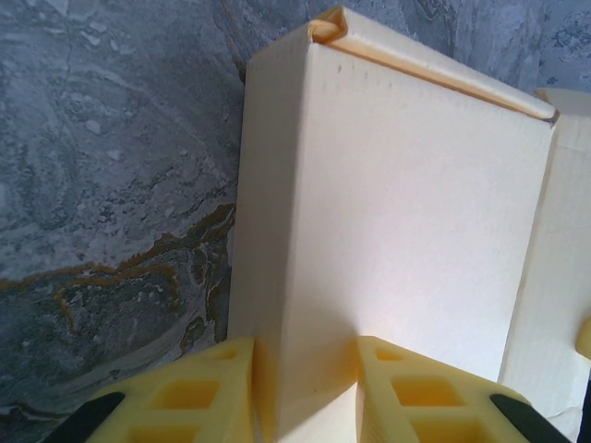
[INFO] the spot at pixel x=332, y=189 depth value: 7.8 centimetres.
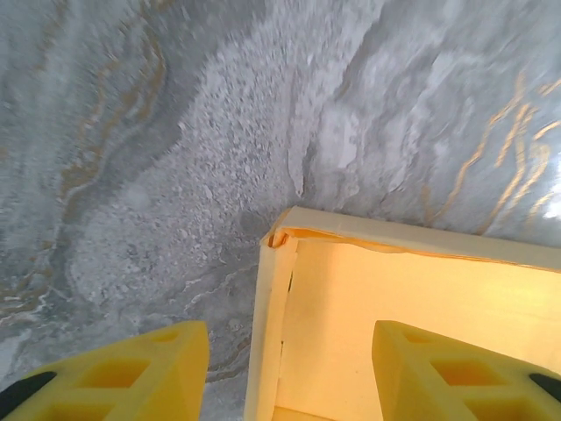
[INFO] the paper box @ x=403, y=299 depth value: 14.1 centimetres.
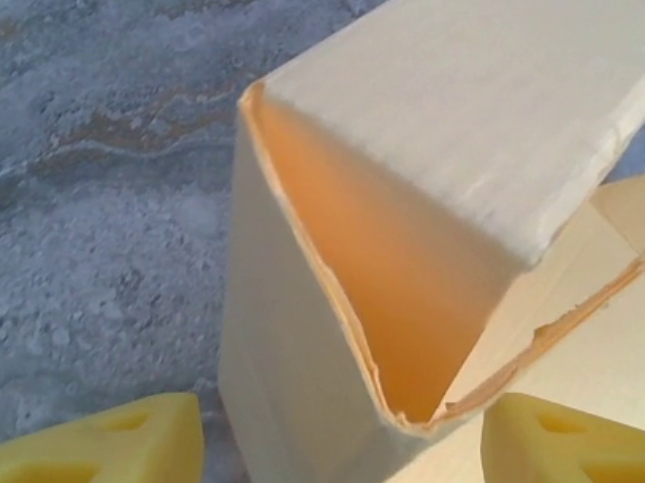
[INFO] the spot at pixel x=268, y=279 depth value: 8.6 centimetres.
